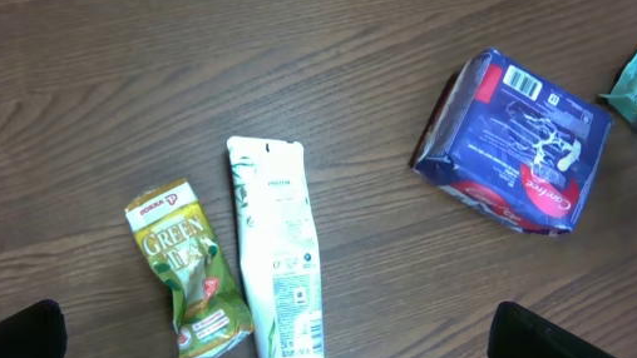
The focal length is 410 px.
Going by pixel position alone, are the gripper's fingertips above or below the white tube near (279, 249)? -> below
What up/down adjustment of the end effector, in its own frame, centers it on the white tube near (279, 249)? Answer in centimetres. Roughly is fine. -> down by 12 centimetres
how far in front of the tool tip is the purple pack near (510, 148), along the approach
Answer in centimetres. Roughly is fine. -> around 24 centimetres
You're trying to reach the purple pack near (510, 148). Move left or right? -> right
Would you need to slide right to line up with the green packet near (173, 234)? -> no
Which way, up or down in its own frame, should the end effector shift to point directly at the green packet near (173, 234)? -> down
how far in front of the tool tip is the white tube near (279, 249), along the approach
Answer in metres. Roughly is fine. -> around 0.19 metres
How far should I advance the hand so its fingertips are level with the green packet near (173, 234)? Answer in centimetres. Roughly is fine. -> around 18 centimetres
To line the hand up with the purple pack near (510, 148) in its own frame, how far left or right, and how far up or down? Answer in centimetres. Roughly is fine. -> right by 19 centimetres and down by 5 centimetres
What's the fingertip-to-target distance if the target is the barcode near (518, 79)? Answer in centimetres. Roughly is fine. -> around 34 centimetres
